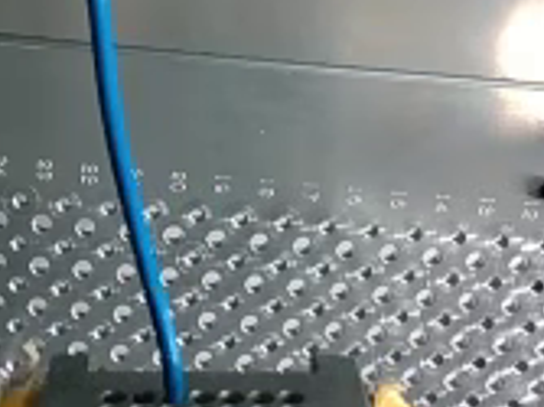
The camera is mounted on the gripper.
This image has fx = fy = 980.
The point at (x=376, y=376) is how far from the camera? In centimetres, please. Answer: 47 cm
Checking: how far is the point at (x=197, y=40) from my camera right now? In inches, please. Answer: 17 in
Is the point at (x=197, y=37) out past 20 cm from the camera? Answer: yes
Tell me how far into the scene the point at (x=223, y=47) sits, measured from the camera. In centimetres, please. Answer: 43 cm
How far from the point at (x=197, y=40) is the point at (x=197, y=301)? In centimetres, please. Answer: 12 cm
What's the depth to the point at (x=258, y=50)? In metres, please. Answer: 0.43 m
